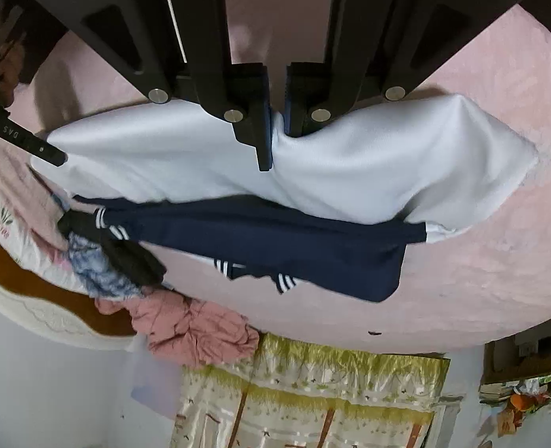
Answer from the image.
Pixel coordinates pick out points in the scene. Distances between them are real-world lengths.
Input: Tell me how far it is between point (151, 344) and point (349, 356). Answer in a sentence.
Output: The segment joining point (151, 344) and point (349, 356) has a length of 1083 millimeters.
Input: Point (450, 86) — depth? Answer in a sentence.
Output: Measured from the camera, point (450, 86) is 113 millimeters away.
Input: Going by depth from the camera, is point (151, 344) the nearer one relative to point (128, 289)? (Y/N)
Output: N.
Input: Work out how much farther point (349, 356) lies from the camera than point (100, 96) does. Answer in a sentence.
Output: The distance from the camera to point (349, 356) exceeds that to point (100, 96) by 1009 millimeters.
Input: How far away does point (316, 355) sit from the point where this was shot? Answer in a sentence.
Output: The camera is separated from point (316, 355) by 1229 millimeters.
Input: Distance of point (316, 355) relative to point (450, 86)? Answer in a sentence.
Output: distance from point (450, 86) to point (316, 355) is roughly 1405 millimeters
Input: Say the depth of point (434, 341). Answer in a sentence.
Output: The depth at point (434, 341) is 741 millimeters.
